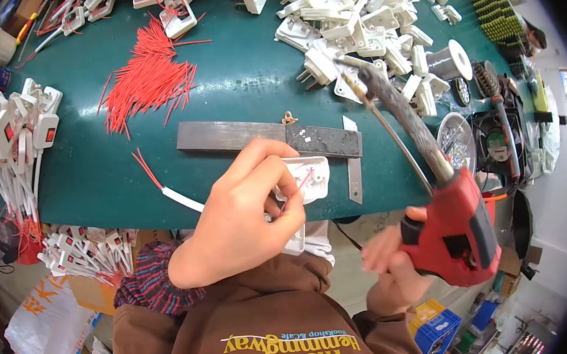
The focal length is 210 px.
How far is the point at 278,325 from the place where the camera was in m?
0.220

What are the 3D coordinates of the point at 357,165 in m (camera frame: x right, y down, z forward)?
(0.087, -0.014, 0.239)

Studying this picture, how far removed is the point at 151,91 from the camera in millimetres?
184

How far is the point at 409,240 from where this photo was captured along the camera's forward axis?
15.1 cm

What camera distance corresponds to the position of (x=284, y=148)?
18.5 centimetres

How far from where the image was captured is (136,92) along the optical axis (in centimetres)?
17.8

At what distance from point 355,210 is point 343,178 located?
44mm

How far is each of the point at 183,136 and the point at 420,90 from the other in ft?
0.973

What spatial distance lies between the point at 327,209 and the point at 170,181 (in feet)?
0.580

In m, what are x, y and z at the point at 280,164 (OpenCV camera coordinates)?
(-0.003, -0.010, 0.159)

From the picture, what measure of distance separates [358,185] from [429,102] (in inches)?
6.02

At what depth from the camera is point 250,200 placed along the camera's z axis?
0.452 ft

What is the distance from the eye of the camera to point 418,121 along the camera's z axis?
0.334 ft

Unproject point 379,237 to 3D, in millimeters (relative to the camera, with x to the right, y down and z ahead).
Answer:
(92, 57, 180)

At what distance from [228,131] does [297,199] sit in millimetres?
90

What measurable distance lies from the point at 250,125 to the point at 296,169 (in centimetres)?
6.1

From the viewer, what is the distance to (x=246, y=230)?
137 millimetres

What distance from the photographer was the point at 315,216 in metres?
0.235
